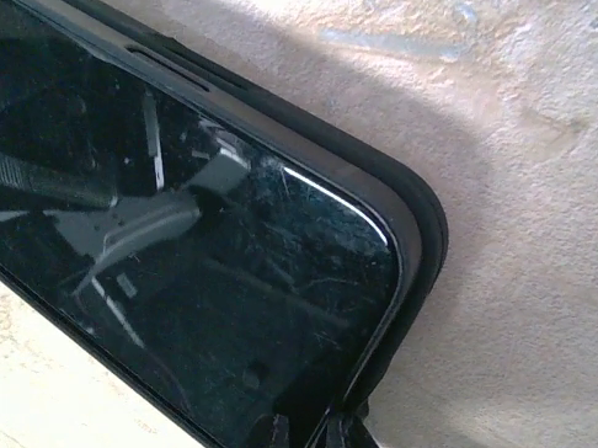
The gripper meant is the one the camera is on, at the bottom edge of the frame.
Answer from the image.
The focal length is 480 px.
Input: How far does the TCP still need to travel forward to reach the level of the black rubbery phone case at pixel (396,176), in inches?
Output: 0.3 in
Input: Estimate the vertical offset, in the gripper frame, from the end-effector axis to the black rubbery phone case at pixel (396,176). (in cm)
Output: 5.1 cm up
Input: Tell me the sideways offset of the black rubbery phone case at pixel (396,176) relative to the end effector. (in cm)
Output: 1.4 cm to the right
